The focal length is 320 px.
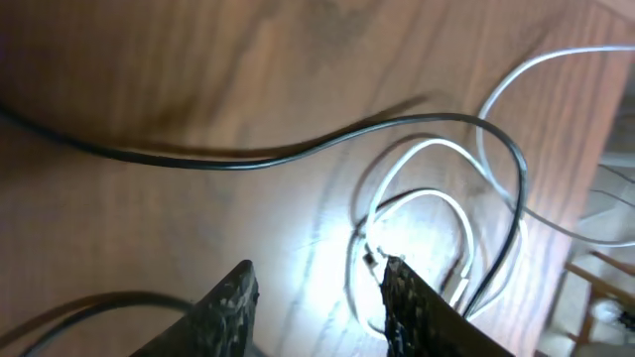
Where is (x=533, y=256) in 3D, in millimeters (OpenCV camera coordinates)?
(169, 62, 247)

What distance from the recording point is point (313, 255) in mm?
190

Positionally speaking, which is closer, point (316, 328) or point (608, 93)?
point (316, 328)

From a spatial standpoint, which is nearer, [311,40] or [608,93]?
[311,40]

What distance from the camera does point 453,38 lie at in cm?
19.5

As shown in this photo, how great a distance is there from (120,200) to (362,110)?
0.442 feet

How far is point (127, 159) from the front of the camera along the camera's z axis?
0.152 meters

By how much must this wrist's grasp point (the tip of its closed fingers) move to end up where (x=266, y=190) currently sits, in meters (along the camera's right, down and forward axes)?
(-0.026, -0.027, 0.081)

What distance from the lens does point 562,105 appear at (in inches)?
9.11

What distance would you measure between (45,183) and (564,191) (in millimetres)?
331

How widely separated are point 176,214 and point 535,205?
0.248 meters

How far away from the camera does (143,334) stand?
6.60 inches

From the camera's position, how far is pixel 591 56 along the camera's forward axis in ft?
0.762

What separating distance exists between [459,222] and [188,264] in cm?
17.4

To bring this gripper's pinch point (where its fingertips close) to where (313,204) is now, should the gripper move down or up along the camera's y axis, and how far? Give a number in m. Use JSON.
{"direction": "up", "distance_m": 0.019}

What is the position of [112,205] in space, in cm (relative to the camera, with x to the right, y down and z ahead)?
(-9.7, 1.4, 15.4)

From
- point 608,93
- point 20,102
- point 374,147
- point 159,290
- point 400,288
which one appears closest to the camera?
point 400,288

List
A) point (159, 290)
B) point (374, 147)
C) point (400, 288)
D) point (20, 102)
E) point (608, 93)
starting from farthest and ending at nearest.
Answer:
1. point (608, 93)
2. point (374, 147)
3. point (159, 290)
4. point (20, 102)
5. point (400, 288)

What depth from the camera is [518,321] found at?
0.833 ft

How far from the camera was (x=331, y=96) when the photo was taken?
178mm

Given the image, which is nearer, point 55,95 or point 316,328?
point 55,95

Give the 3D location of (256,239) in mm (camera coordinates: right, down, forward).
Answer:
(-32, 35, 178)

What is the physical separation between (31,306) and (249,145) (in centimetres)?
12.7

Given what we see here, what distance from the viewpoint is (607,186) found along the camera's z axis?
4.253 feet

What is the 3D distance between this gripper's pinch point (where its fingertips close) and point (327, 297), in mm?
110

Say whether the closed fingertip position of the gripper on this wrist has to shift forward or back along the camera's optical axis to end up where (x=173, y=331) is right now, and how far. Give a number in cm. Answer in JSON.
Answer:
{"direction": "back", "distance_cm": 3.5}

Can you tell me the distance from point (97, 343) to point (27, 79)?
12.9cm
